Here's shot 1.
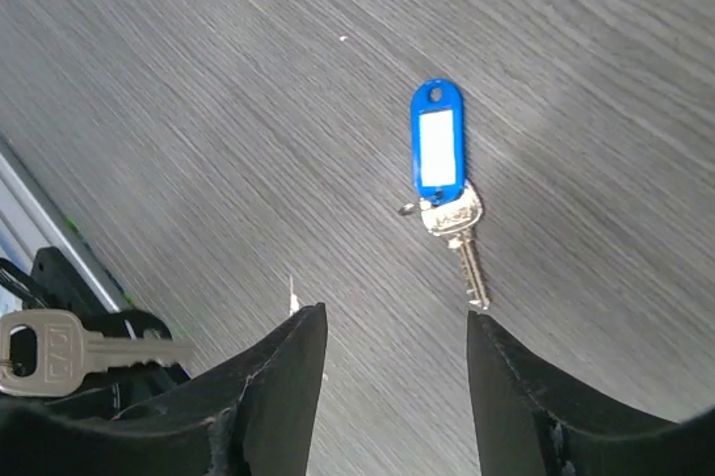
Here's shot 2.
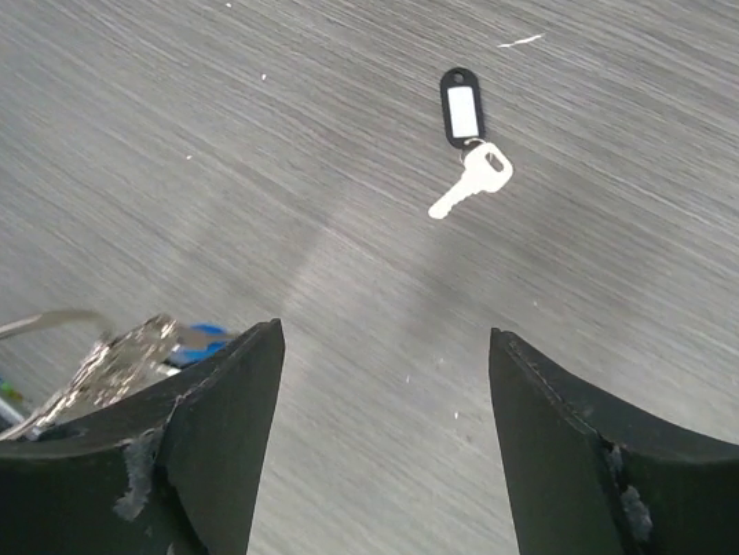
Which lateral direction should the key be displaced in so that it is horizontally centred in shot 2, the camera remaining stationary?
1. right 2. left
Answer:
2
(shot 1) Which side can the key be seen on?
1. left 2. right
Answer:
1
